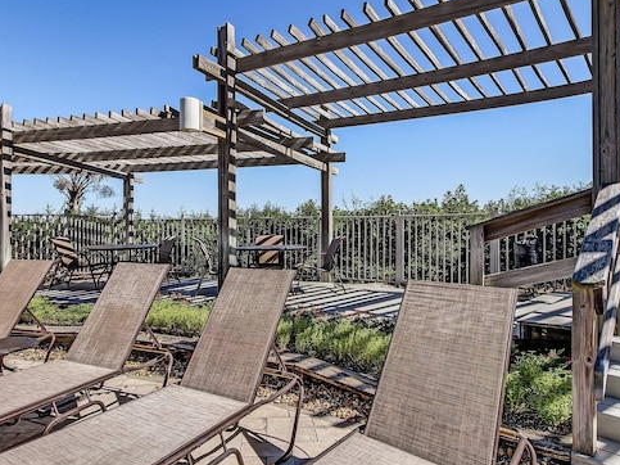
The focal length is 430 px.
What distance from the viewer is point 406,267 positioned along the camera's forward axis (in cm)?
847

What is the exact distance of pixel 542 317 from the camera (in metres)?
4.14

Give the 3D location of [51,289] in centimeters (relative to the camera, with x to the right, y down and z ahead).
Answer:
(-495, 109, 796)

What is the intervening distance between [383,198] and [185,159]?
176 inches

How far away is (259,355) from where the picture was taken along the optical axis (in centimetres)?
263

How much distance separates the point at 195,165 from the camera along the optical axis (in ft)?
31.9

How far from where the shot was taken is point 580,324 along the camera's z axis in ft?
7.87

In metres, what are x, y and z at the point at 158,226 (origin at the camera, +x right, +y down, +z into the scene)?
(-3.89, -0.15, 10.83)

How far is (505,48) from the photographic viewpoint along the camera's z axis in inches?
197

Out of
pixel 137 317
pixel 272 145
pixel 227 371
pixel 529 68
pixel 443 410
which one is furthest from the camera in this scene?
pixel 272 145

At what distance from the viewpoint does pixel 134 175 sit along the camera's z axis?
1054 centimetres

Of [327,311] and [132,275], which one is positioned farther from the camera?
[327,311]

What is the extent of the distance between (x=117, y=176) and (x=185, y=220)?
1966mm

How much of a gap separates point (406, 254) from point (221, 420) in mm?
6726

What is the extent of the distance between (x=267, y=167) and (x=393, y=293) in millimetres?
3761

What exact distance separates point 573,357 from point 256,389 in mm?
1772

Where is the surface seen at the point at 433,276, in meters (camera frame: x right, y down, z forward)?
(2.29, 0.83, 8.21)

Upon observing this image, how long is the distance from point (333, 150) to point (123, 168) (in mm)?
5481

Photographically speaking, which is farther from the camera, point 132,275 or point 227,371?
point 132,275

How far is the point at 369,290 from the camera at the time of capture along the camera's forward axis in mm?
7662

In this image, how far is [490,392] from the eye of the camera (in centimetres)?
194

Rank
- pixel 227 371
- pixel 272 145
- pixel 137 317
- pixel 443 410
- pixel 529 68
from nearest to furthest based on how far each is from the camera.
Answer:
pixel 443 410
pixel 227 371
pixel 137 317
pixel 529 68
pixel 272 145

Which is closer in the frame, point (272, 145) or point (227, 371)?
point (227, 371)
